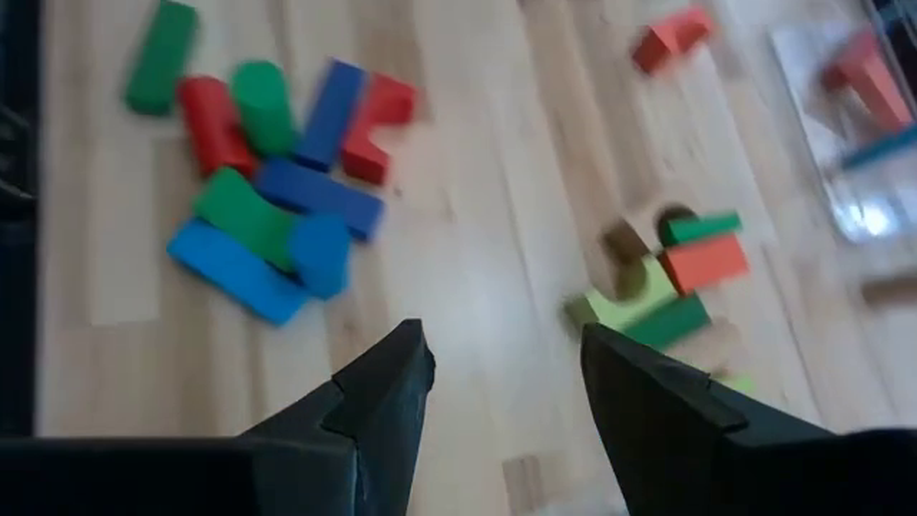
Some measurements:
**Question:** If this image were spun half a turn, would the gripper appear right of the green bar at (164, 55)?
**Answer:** no

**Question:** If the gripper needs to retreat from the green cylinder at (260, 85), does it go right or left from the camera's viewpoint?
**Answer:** right

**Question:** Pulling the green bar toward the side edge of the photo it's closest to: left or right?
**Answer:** left

